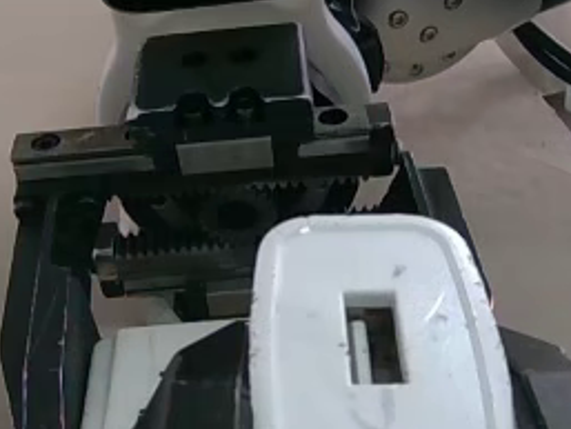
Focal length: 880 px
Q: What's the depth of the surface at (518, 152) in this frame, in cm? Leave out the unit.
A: 28.1
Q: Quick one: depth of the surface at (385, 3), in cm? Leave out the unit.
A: 25.5
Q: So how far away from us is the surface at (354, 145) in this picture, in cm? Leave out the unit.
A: 17.4
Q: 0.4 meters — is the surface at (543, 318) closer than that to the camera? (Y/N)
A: Y
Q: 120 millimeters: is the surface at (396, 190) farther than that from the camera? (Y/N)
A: Y
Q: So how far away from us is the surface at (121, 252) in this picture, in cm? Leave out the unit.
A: 18.2
